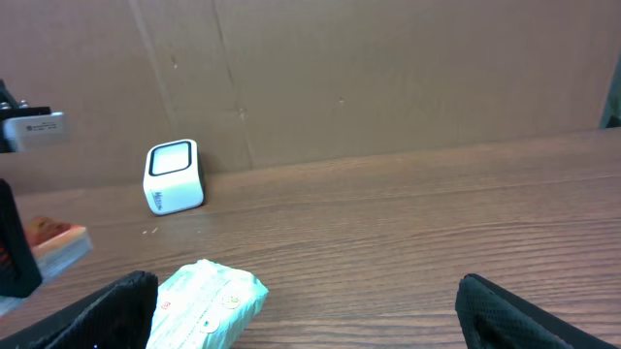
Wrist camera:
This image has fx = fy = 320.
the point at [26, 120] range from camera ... 0.21 meters
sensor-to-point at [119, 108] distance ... 0.62 meters
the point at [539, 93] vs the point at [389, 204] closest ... the point at [389, 204]
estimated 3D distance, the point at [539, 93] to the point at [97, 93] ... 0.83 meters
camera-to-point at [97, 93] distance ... 0.61 meters
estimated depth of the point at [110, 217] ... 0.56 meters
